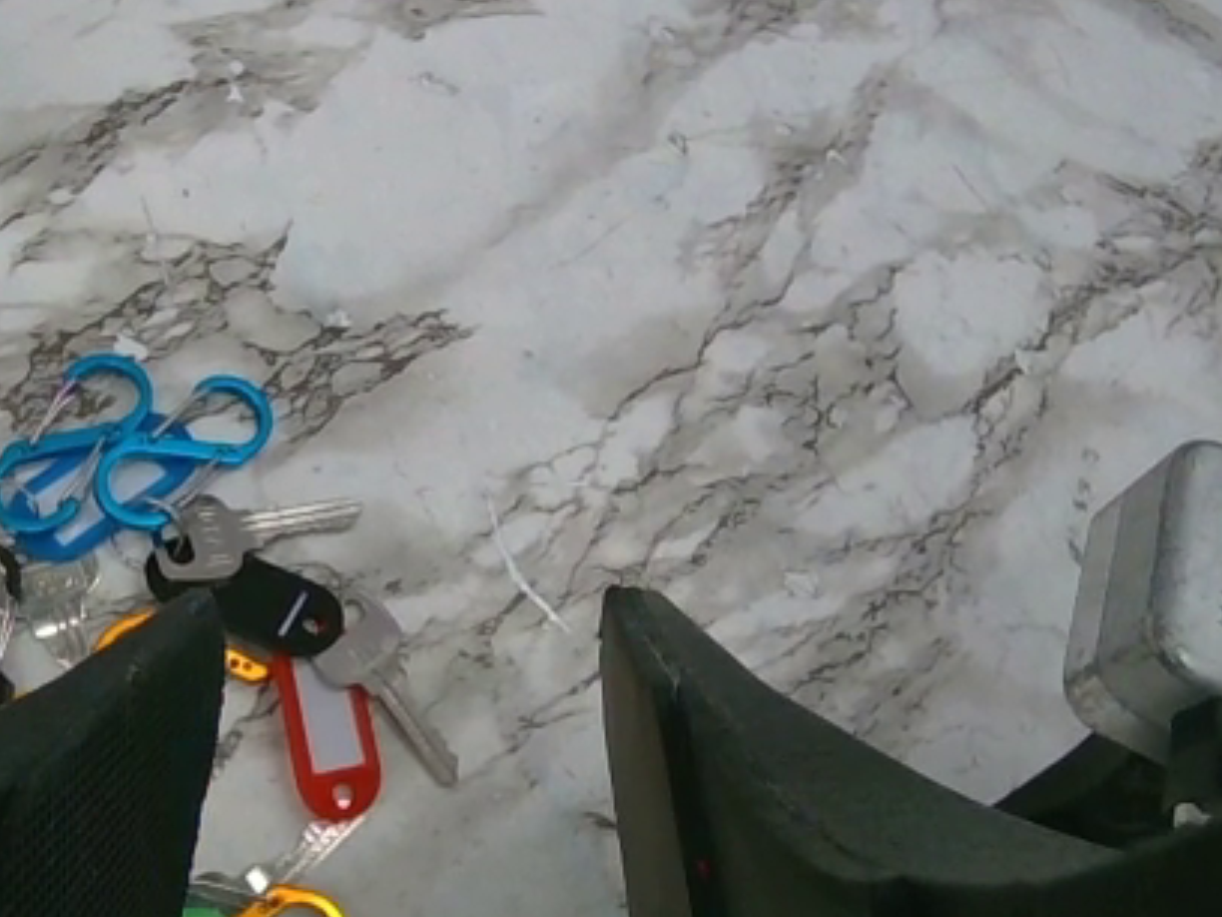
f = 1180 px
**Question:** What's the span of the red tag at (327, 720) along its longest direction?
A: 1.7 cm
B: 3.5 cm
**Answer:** B

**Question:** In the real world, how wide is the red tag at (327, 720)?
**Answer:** 2.1 cm

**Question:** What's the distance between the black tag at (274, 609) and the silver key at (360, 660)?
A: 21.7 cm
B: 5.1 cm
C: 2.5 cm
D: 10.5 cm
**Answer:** C

